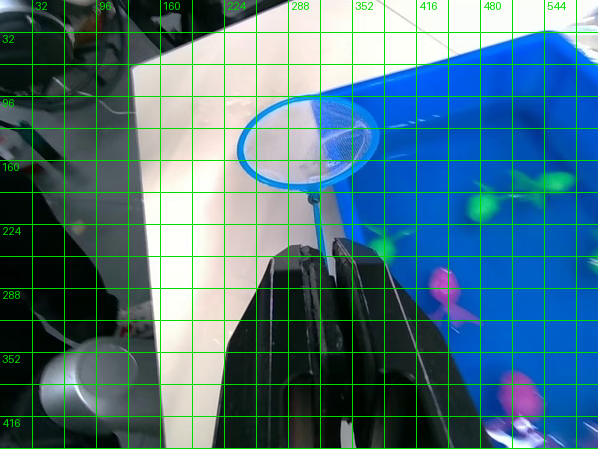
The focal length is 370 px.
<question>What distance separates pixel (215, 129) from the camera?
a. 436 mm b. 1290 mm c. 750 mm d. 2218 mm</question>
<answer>a</answer>
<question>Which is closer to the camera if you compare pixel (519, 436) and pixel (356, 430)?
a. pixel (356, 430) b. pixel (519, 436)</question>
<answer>a</answer>
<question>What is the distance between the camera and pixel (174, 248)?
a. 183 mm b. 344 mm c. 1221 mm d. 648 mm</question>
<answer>b</answer>
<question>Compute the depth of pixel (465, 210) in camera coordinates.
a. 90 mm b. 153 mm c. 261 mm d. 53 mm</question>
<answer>c</answer>
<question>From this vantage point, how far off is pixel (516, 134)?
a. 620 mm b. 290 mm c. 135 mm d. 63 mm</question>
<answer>b</answer>
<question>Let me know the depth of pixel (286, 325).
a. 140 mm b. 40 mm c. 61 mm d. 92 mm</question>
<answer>c</answer>
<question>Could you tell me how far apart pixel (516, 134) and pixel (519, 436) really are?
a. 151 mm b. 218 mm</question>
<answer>b</answer>
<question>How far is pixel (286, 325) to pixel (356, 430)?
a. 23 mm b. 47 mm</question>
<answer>a</answer>
